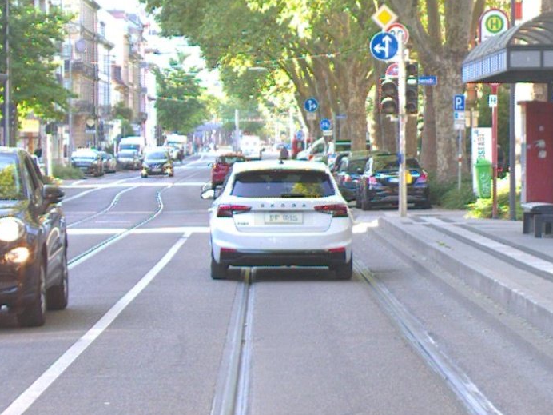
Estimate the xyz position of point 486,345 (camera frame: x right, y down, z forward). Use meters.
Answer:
(1.63, 1.06, 21.23)

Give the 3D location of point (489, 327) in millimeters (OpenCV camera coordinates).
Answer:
(1806, 1012, 23244)

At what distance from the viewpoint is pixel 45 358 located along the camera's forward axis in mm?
19940

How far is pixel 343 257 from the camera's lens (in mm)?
32094

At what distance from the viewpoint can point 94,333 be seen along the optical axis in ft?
74.7

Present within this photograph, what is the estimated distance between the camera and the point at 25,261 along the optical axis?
23585 millimetres

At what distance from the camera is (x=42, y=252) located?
77.8 feet

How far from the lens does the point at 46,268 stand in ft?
76.9

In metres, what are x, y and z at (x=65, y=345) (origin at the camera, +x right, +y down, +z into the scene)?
(-1.62, 1.06, 21.04)

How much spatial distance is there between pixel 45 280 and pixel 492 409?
25.5 feet

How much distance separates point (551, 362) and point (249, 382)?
2.23m

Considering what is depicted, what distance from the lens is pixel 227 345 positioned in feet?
70.1

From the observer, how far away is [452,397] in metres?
17.1

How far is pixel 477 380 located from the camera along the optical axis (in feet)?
60.4
